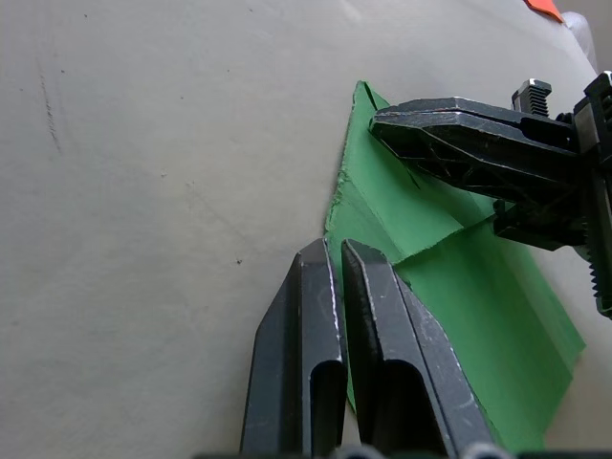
Is the spot at column 171, row 40 in excess of 60 millimetres from the lens? Answer yes or no. Yes.
What depth would a depth sensor at the camera report for the spot at column 589, row 226? (in mm) Around 126 millimetres.
What's the camera depth reading for the spot at column 30, row 90? (in mm) Around 88 millimetres.
distance from camera to the spot at column 314, row 65? (in mm) Around 148 millimetres.
What's the depth to the spot at column 552, row 146? (in mm) Around 133 millimetres.
How far from the camera would you say the spot at column 281, row 241 is? (in mm) Around 108 millimetres.
